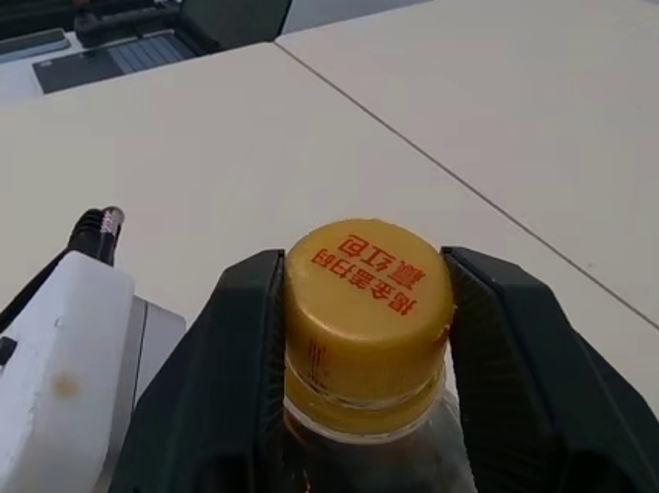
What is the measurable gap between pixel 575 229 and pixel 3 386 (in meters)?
0.322

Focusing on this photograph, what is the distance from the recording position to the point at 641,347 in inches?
11.26

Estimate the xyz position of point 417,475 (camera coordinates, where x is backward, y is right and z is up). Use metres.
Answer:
(-0.104, 0.015, -0.039)

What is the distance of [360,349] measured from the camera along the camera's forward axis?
0.080 meters

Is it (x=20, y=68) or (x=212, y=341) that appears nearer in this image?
(x=212, y=341)

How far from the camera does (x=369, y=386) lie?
3.35 inches

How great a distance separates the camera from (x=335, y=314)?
83mm

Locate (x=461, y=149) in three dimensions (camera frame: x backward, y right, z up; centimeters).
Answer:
(-42.2, 9.4, 6.8)

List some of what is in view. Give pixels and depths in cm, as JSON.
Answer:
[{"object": "yellow cap", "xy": [369, 291], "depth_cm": 8.7}]

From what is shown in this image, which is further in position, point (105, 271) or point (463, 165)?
point (463, 165)

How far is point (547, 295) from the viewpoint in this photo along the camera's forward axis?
3.15 inches

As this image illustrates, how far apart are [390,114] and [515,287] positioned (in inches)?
15.81

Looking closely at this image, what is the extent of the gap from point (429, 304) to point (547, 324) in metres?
0.018

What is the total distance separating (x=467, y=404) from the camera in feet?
0.280

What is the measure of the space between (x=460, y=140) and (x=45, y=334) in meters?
0.372

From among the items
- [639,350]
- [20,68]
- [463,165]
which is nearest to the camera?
[639,350]

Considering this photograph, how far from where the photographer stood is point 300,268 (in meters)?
0.090

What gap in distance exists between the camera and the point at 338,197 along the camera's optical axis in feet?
1.251
